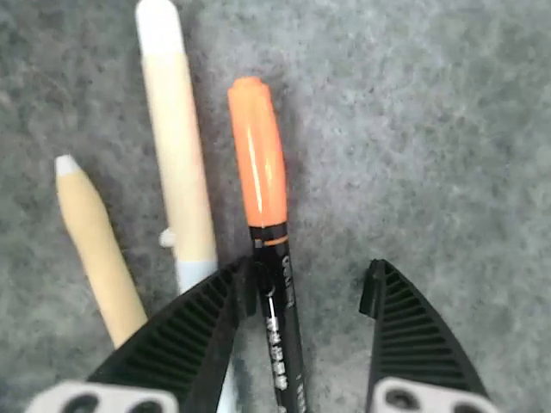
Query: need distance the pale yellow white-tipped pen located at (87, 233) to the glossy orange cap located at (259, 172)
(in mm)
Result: ~53 millimeters
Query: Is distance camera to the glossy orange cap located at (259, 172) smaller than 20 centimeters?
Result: yes
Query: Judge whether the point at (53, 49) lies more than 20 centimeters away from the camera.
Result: no
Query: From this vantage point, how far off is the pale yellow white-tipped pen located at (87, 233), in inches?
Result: Roughly 4.4 inches from the viewpoint.
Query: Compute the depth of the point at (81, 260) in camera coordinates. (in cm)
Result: The point at (81, 260) sits about 12.0 centimeters away.
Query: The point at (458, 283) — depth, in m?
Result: Approximately 0.130 meters.
